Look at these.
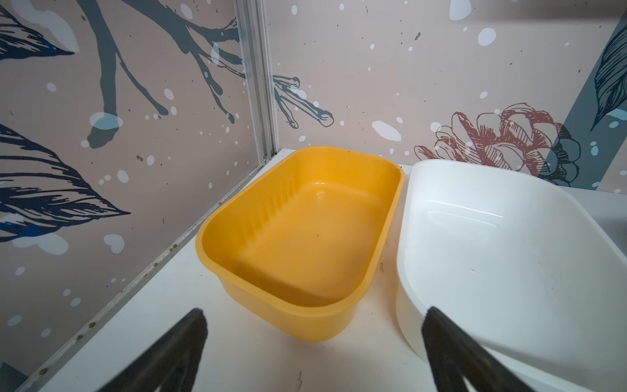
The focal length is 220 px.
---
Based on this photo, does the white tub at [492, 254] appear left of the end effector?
no
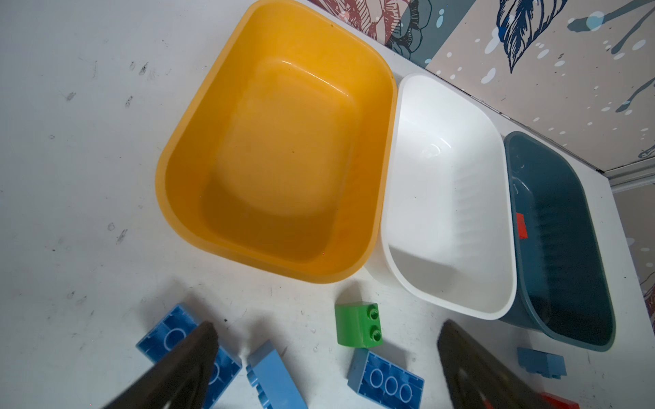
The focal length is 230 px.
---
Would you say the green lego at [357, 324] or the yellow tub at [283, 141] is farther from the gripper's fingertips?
the yellow tub
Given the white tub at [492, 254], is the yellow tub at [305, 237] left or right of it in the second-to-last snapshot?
left
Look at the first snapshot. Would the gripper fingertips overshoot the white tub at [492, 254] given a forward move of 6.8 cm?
no
